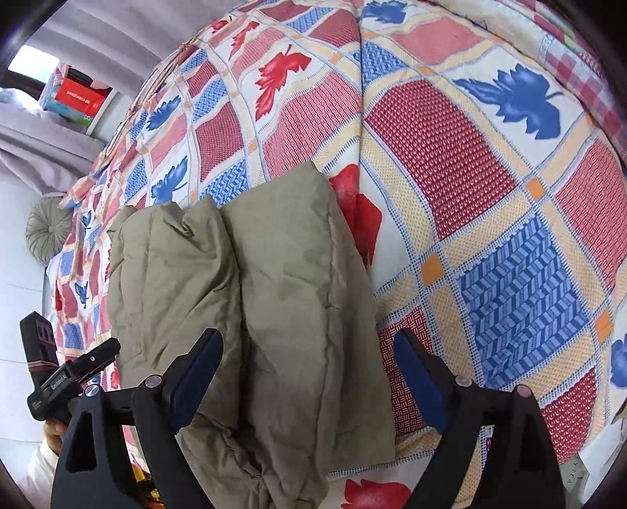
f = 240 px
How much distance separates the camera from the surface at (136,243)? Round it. Somewhere near 17 centimeters.
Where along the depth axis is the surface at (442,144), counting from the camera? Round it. 16 centimeters or so.
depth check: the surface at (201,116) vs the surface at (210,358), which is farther The surface at (201,116) is the more distant one.
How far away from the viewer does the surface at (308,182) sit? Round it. Estimated at 14 centimeters.
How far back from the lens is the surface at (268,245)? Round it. Approximately 14 centimeters.
